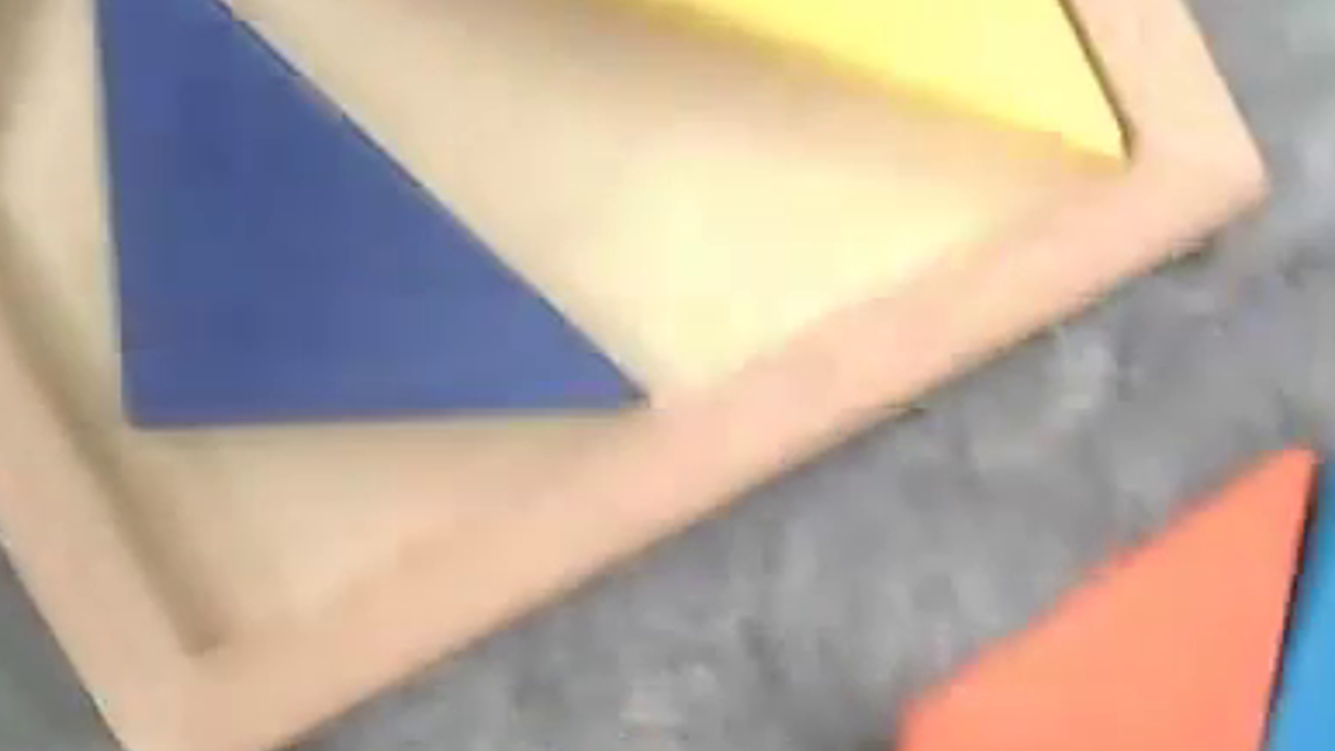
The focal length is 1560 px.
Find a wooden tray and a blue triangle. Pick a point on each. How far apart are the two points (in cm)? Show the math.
Wooden tray: pixel (793, 247), depth ~ 15.5 cm
Blue triangle: pixel (295, 278), depth ~ 14.4 cm
Difference in the image plane ~ 4.7 cm
Depth difference = 15.5 - 14.4 = 1.1 cm
Straight-line distance = sqrt(difference in the image plane**2 + depth difference**2) = sqrt(4.7**2 + 1.1**2) = 4.8 cm
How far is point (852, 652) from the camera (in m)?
0.160
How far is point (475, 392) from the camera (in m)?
0.146
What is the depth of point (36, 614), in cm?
15.2
